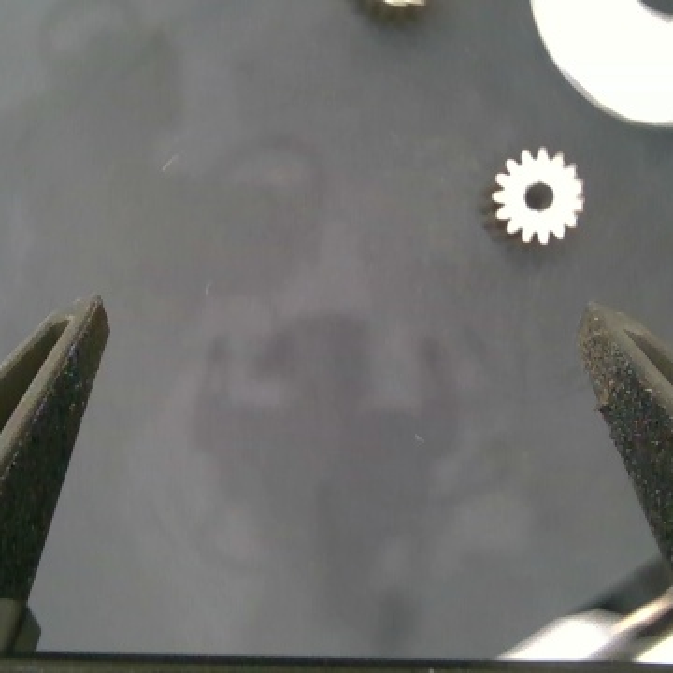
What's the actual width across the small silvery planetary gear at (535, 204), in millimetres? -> 42 millimetres.
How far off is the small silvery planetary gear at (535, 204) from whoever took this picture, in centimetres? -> 29.1 centimetres.
